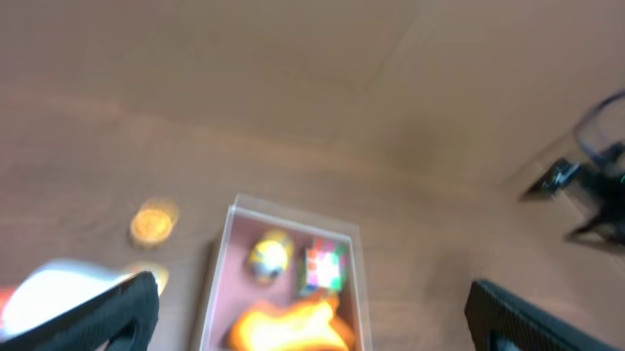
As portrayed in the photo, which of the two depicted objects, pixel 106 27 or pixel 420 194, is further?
pixel 420 194

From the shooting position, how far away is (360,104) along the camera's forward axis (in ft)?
2.265

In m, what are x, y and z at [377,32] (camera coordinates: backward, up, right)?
(-0.574, 0.262, 0.115)

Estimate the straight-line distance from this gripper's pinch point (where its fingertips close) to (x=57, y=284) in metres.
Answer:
0.339

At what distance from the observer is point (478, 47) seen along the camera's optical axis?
0.635 metres

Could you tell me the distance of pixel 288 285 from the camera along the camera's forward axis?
0.493 metres

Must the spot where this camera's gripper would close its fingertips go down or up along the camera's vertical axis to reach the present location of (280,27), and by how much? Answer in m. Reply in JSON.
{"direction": "up", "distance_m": 0.286}

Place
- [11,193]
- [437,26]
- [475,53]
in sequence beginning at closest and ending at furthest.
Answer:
[11,193], [437,26], [475,53]

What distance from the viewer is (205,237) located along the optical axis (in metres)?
0.486

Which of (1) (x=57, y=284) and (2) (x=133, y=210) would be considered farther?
(2) (x=133, y=210)

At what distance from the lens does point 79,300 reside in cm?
30.8

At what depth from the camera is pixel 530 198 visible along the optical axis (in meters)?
0.483

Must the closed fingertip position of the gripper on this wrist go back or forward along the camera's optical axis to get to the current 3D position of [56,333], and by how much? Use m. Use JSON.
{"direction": "back", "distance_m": 0.035}

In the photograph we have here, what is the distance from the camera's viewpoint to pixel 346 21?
0.547 meters

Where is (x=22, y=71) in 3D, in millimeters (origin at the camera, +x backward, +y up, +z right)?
(-507, 170, -469)

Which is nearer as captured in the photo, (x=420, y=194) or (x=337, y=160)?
(x=337, y=160)

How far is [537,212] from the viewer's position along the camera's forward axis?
107.0cm

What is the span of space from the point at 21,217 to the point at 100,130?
0.615 ft

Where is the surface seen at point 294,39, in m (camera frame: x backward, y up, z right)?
(-0.554, 0.241, -0.034)

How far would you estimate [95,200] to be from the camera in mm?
447

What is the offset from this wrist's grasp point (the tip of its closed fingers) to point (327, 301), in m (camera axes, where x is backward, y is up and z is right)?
(-0.380, -0.154, 0.021)

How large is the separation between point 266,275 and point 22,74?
511mm

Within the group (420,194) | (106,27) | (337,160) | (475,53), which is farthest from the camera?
(420,194)

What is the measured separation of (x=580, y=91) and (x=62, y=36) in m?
1.096

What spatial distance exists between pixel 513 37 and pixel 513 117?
0.249 meters

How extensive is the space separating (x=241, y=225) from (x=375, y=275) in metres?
0.275

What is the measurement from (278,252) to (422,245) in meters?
0.378
